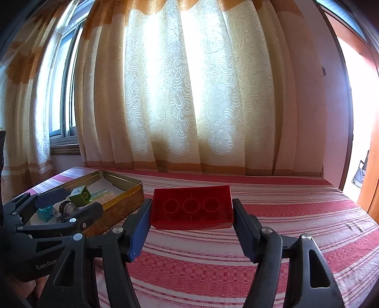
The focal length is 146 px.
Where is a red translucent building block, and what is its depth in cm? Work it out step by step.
Location: (191, 208)
Edges: (190, 187), (192, 230)
Size in pixels = √((192 − 190)² + (230 − 187)²) = 43 px
Actual size ≈ 3.3 cm
Depth = focal length × actual size ÷ size in pixels = 146 × 3.3 ÷ 43 = 11.2 cm
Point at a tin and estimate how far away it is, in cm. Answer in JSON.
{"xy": [128, 206], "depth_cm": 27.0}
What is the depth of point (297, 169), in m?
0.439
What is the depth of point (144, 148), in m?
0.493
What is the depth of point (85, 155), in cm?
57.1
